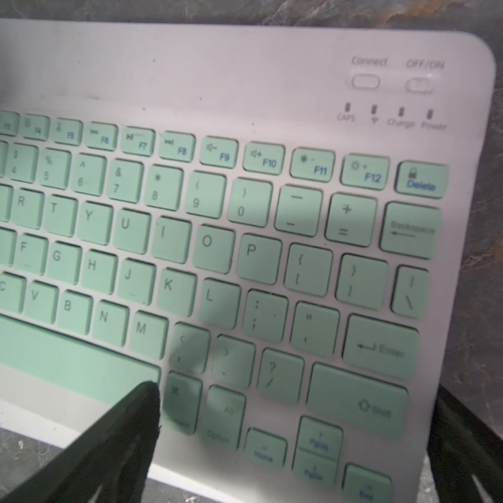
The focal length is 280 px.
**Question:** Starting from the current fingertip position, how should the arm move in the gripper frame to reach the mint green keypad located at [250, 200] in cm? Number only. Positive means left and down and forward.
**Answer:** 1.4, -5.7, 3.1

